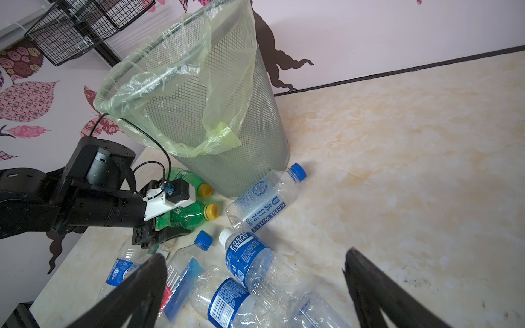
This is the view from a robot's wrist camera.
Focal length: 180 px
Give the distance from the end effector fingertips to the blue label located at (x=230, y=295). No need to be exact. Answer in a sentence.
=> It measures 22 centimeters.
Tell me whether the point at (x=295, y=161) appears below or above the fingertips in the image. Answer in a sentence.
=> The point at (x=295, y=161) appears above the fingertips in the image.
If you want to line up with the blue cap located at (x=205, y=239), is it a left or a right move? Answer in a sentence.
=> Pretty sure it's left.
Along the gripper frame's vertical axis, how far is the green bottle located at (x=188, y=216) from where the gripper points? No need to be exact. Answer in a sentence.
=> It's 19 centimeters down.
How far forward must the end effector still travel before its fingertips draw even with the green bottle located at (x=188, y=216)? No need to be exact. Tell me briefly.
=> Roughly 23 centimeters.
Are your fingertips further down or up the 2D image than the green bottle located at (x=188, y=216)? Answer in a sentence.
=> In the 2D image, the fingertips appear further down.
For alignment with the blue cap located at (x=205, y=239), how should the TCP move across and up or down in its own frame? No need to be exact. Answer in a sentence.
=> The in-plane displacement from the gripper axis to the blue cap located at (x=205, y=239) amounts to 9 centimeters left and 20 centimeters down.
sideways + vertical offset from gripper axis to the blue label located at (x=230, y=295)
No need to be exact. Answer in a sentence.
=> Move the gripper 3 centimeters left and 19 centimeters down.
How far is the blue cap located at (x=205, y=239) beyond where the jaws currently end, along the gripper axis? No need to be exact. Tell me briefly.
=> 18 centimeters forward.
